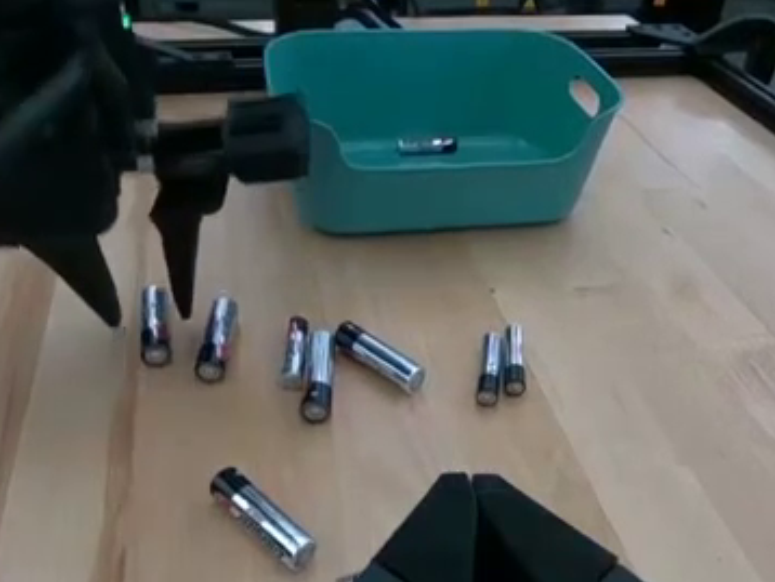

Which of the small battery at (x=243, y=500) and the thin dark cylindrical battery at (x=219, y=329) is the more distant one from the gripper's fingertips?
thin dark cylindrical battery

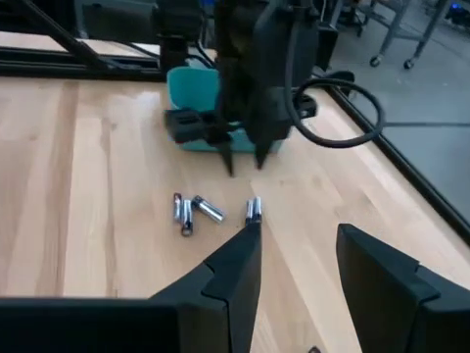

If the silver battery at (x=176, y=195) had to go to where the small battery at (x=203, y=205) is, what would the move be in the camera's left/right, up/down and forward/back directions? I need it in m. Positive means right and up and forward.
(0.035, -0.012, -0.003)

